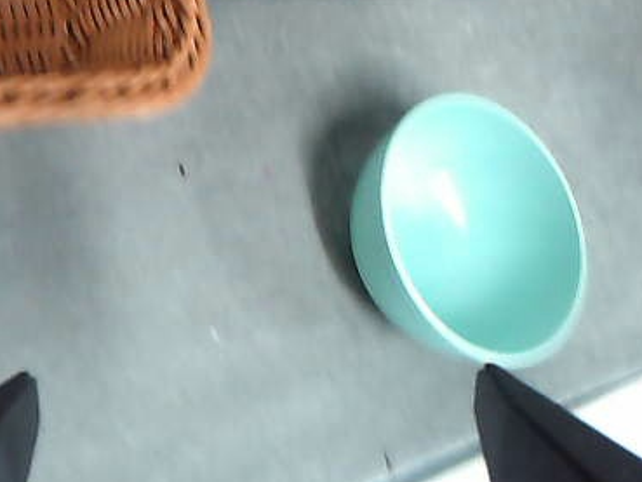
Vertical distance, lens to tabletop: 29.8 centimeters
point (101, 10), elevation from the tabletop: 2.4 centimeters
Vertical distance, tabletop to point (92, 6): 2.1 centimeters
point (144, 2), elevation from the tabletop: 4.6 centimeters
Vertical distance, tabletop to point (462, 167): 1.7 centimeters
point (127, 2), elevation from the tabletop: 3.8 centimeters
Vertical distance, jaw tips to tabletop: 18.9 centimeters
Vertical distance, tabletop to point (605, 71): 0.0 centimeters
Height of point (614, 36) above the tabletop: 0.0 centimeters
